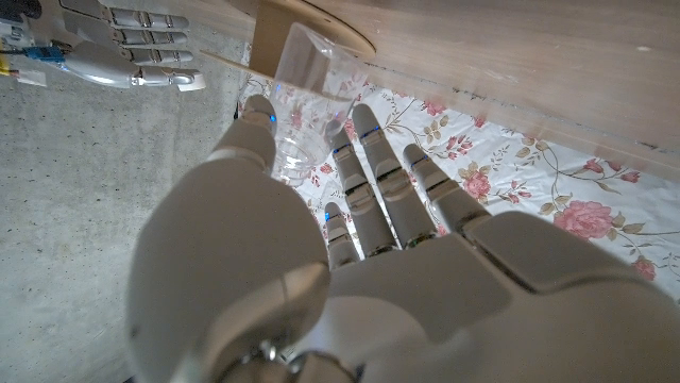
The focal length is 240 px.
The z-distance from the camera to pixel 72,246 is 77.8 cm.
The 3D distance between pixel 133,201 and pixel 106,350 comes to 67.4 cm.
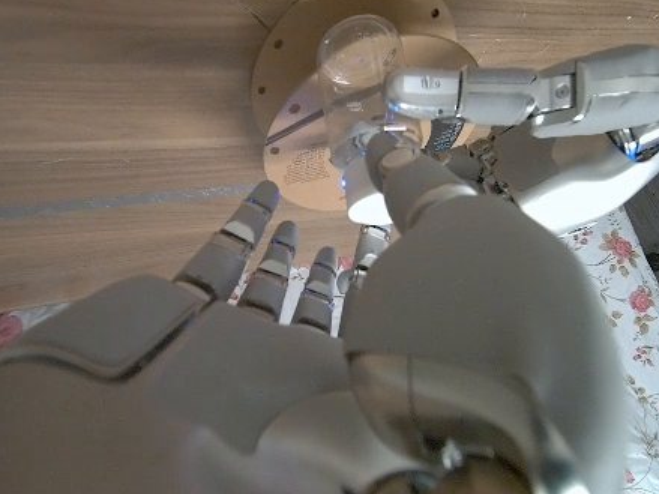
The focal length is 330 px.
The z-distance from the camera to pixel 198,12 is 23.1 cm.
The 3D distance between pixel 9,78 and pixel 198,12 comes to 13.8 cm.
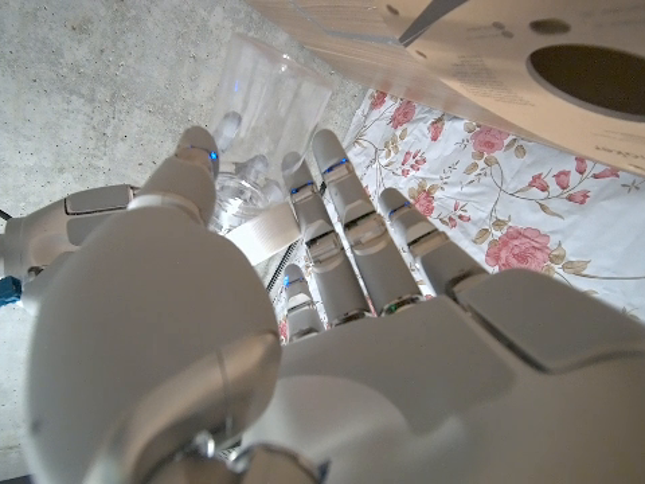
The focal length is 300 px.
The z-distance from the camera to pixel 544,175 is 49.5 cm.
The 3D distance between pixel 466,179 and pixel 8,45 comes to 83.9 cm.
